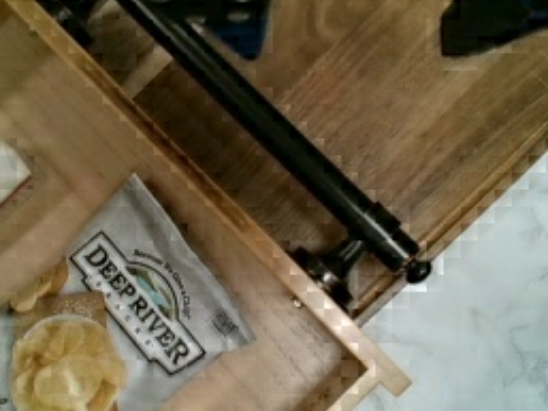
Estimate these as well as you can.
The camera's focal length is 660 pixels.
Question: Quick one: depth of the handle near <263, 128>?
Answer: 15.1 inches

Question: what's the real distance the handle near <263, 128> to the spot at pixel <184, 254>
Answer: 3.7 inches

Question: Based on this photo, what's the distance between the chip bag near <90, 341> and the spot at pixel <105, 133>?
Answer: 5.6 inches

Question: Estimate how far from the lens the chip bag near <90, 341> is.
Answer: 15.3 inches

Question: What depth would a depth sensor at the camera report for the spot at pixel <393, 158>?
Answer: 17.9 inches

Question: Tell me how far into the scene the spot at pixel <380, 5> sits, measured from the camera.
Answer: 18.3 inches

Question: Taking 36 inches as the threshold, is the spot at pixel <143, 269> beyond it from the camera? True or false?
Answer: false

